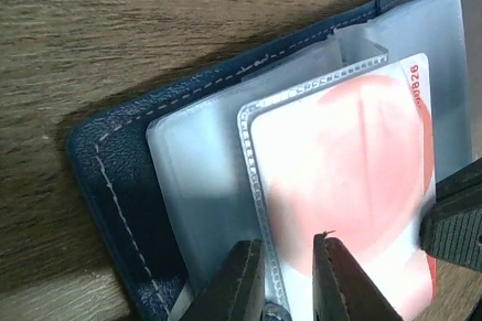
Give me the range from the camera to the card holder near (108, 150). (Unit: mm) Roughly is fine. Tell me briefly.

Around 76mm.

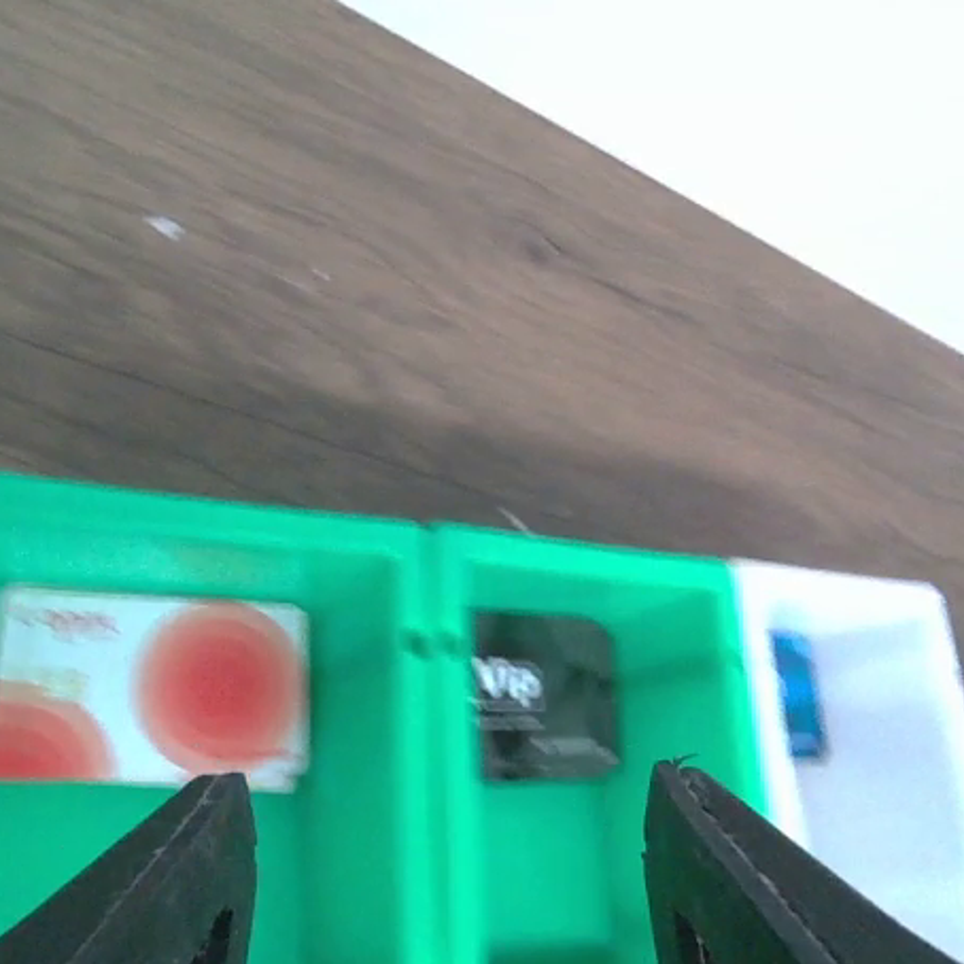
Give me the range from the camera to the dark card near (544, 669). (Unit: mm) Roughly is fine. Tell me briefly.

Around 309mm.

